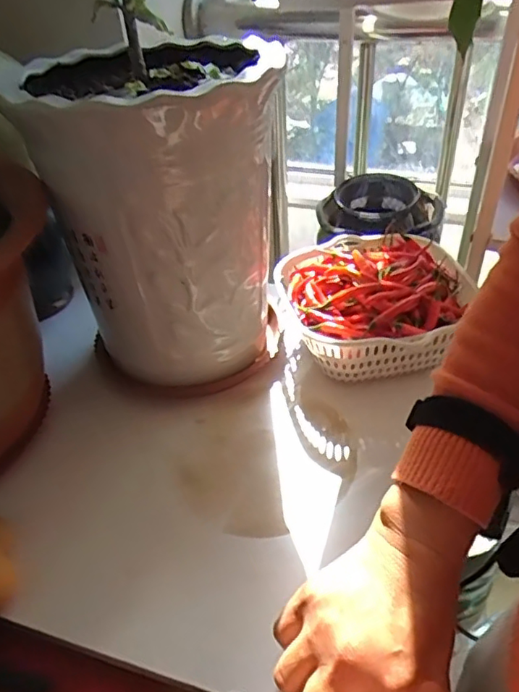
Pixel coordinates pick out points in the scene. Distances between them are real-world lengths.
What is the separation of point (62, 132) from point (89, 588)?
1.092ft

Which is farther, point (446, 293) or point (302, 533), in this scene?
point (446, 293)

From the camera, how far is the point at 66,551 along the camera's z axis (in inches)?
17.40

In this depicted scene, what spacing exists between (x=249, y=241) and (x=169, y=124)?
6.02 inches

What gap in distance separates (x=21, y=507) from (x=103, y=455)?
8.2 cm

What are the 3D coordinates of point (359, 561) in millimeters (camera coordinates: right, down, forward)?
(62, 134, 354)

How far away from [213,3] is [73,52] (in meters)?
0.33

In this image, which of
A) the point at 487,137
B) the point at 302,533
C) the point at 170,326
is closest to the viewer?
the point at 302,533

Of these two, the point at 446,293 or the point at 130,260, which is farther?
the point at 446,293

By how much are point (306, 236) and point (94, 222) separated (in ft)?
1.98

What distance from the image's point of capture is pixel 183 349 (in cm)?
54.1

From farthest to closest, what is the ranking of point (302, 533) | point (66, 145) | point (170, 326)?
point (170, 326) → point (302, 533) → point (66, 145)

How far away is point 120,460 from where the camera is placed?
52.1cm

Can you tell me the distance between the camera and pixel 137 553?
451 mm

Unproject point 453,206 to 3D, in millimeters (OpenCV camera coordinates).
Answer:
(306, -220, 893)

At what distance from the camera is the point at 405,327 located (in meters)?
0.51

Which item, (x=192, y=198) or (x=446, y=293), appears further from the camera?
(x=446, y=293)

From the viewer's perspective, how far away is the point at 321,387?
579 millimetres

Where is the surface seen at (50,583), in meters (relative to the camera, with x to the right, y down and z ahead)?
(-0.156, 0.178, 0.422)

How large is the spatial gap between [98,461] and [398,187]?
48.2 centimetres

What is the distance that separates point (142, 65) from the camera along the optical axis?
18.97 inches

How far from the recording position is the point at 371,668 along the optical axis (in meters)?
0.31

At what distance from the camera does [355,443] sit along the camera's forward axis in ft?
1.69
